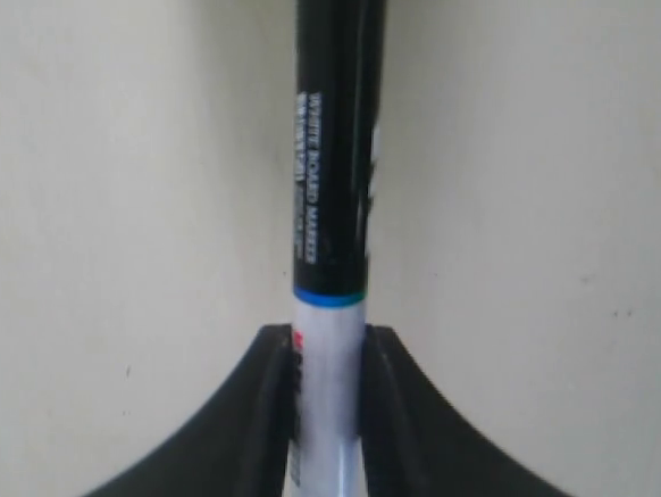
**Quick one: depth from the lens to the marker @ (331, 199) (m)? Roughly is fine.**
0.09 meters

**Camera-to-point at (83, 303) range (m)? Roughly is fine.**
0.19 meters

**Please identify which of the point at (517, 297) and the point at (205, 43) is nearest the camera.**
The point at (205, 43)

